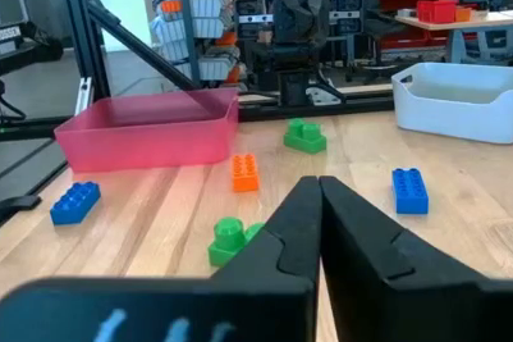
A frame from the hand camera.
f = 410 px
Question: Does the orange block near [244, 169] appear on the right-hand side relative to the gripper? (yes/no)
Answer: no

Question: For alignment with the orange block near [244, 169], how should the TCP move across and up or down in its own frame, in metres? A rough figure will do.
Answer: left by 0.05 metres, down by 0.18 metres

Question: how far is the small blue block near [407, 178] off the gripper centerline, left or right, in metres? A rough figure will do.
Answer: right by 0.13 metres

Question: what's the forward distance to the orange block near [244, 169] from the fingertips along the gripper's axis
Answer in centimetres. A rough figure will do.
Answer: about 37 centimetres

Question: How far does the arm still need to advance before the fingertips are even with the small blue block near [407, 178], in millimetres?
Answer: about 311 millimetres

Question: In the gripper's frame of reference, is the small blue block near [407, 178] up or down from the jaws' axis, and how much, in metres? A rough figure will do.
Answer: down by 0.17 metres

